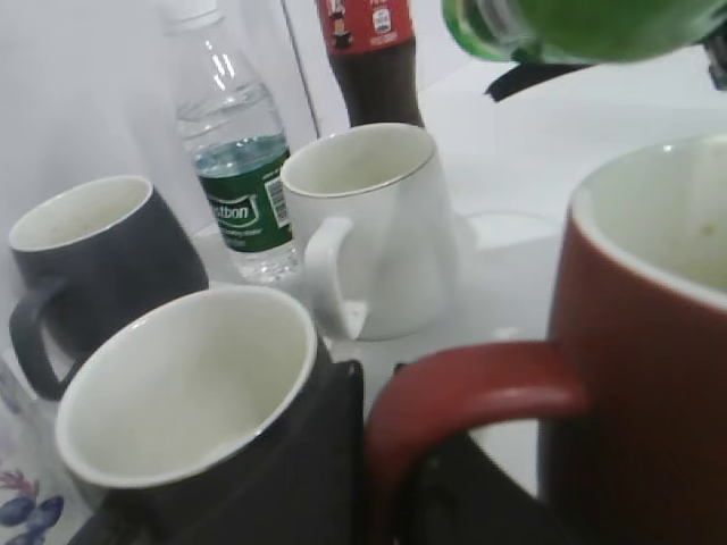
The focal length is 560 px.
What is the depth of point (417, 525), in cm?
6.9
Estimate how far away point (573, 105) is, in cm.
48.4
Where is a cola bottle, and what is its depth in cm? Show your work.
Location: (369, 58)
Opposite edges: (331, 66), (415, 58)
Span in pixels = √((415 - 331)² + (66 - 58)²) = 84 px
Real span ≈ 5.5 cm
Depth = focal length × real span / span in pixels = 560 × 5.5 / 84 = 36.7 cm
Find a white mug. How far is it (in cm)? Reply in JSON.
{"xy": [381, 227], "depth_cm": 25.5}
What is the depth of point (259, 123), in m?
0.314
